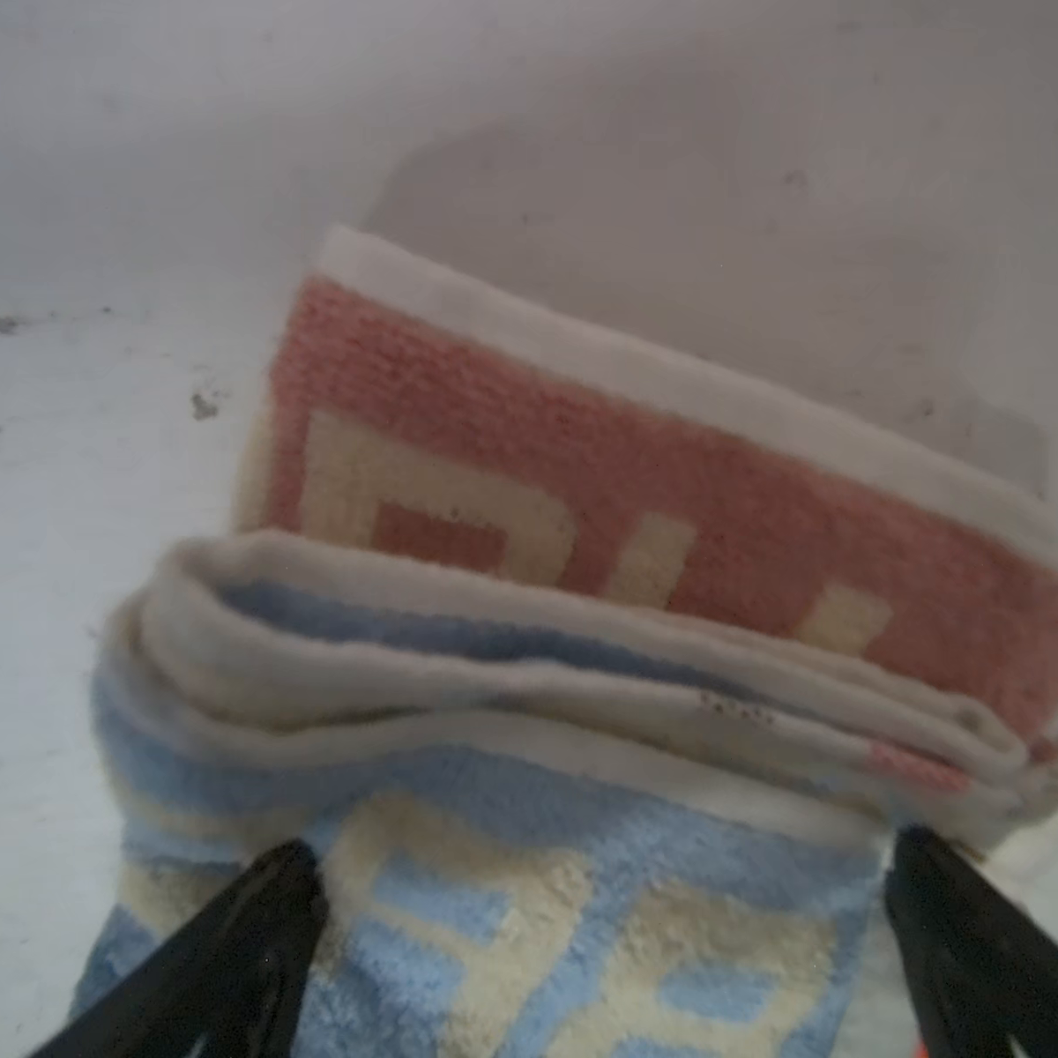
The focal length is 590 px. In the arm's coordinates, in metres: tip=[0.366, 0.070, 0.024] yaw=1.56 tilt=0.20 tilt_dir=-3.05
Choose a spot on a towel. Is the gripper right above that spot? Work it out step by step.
Towel: at (590, 894)
Spot straight below the gripper: (609, 861)
Error right in the picture ≈ -0.002 m
Error up in the picture ≈ 0.005 m (measured in the arm's xy plane; from this camera angle, the point appears below the landing spot)
Picture right, in the arm's axes = (cos(yaw), sin(yaw)) = (cos(1.56), sin(1.56)) = (0.011, 1.000)
Picture up, in the arm's axes = (-sin(yaw), cos(yaw)) = (-1.000, 0.011)
Move = error right × picture right + error up × picture up = -0.002 × (0.011, 1.000) + 0.005 × (-1.000, 0.011) = (-0.005, -0.002) m
Goal = tip + move = (0.366, 0.070) + (-0.005, -0.002) = (0.361, 0.068) m
Length of the move = √((-0.005)² + (-0.002)²) = 0.005 m
Lined up (within 0.02 m)? 0.005 < 0.02, so yes
